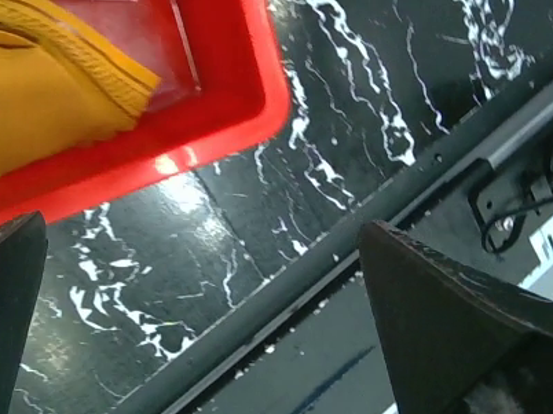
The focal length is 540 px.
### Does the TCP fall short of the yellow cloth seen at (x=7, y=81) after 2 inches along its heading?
Yes.

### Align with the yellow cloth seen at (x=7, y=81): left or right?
Left.

